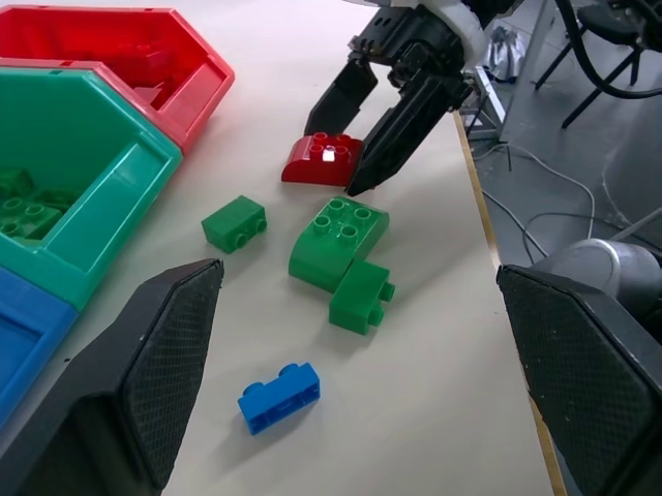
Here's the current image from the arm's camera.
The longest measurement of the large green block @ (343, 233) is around 5cm.
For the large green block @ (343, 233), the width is 3cm.
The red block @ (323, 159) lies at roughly 26cm from the camera.
